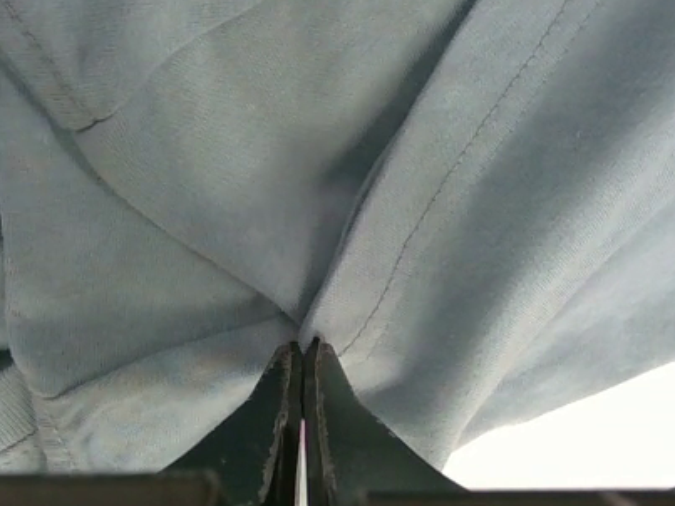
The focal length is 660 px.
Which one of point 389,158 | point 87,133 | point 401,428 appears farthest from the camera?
point 401,428

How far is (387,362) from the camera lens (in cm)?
16.8

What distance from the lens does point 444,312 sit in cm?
16.1

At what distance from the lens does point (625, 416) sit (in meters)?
0.244

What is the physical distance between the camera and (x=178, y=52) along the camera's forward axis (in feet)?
0.387

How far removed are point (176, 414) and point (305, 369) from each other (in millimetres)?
46

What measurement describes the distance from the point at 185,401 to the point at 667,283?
0.145 metres

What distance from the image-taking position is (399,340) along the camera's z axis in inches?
6.50

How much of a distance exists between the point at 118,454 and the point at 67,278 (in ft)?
0.163

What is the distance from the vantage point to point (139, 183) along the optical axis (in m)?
0.128

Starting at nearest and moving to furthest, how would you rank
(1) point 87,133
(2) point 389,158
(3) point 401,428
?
(1) point 87,133 → (2) point 389,158 → (3) point 401,428

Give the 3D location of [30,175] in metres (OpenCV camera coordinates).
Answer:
(-0.058, -0.015, 0.121)

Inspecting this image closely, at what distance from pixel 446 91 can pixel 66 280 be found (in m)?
0.088

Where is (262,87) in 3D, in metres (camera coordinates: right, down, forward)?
(-0.015, -0.032, 0.128)

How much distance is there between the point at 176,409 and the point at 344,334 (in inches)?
1.74

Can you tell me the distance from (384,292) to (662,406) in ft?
0.499

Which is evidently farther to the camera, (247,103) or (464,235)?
(464,235)

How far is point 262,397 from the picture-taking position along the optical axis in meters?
0.107

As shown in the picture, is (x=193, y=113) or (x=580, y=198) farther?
(x=580, y=198)

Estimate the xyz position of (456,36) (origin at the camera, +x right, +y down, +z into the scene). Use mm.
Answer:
(24, -43, 134)

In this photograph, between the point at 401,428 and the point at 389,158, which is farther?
the point at 401,428

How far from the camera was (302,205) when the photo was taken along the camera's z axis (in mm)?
144

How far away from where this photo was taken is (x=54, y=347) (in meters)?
0.136
